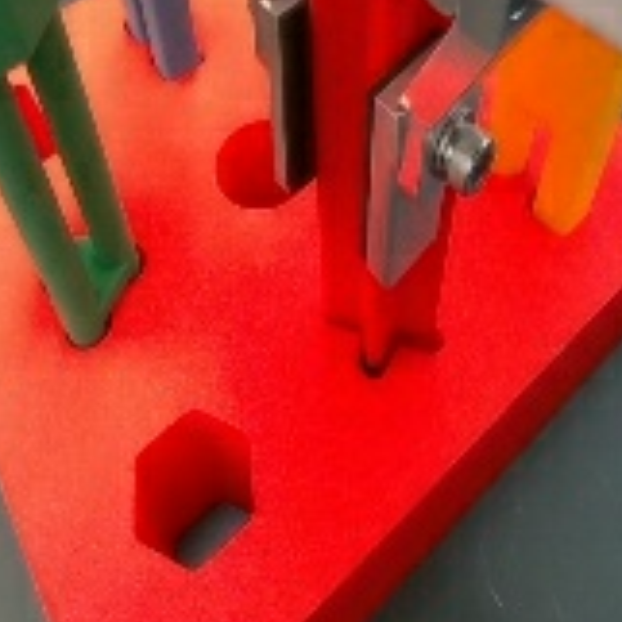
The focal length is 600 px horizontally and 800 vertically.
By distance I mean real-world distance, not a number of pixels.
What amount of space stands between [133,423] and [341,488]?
0.207 feet

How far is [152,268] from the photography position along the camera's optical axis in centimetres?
20.4

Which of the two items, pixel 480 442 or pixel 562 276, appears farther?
pixel 562 276

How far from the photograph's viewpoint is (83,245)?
202 mm

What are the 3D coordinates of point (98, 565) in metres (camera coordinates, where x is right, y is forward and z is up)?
(-0.056, 0.160, -0.051)

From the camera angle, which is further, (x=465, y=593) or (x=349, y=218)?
(x=465, y=593)

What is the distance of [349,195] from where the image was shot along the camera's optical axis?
0.16 meters

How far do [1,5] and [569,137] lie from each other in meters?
0.15

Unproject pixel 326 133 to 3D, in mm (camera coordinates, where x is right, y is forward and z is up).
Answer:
(4, 150, 33)

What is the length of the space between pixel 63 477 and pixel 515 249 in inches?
5.95

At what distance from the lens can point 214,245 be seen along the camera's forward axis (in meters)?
0.21

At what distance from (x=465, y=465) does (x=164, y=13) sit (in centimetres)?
16.6

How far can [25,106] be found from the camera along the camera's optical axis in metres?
0.25

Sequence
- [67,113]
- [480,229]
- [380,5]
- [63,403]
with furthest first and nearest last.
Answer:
[480,229] > [63,403] > [67,113] > [380,5]

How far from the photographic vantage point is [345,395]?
18.0cm

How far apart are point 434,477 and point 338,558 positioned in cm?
3.2

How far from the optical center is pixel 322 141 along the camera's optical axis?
0.501ft

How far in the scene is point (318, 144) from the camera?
15.5 centimetres

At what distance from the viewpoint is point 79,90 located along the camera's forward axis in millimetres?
160

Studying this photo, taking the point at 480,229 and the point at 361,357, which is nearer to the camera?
the point at 361,357

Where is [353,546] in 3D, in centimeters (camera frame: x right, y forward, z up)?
(1.1, 15.9, -4.7)

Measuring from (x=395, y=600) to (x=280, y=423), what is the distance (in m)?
0.07

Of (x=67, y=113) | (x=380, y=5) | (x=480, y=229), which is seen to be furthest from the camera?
(x=480, y=229)
